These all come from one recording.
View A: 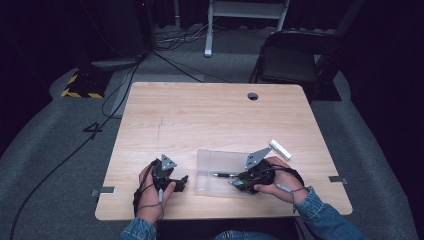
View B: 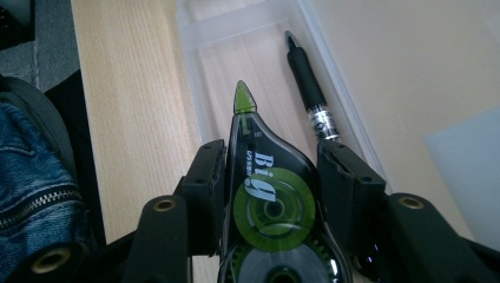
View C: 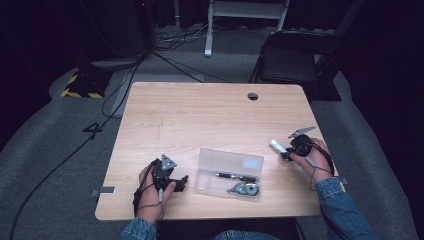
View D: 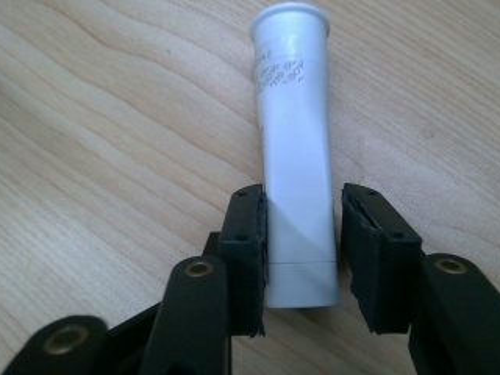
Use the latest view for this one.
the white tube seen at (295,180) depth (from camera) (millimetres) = 82
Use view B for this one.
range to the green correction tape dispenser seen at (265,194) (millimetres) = 86
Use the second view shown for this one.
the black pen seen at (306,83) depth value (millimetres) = 143
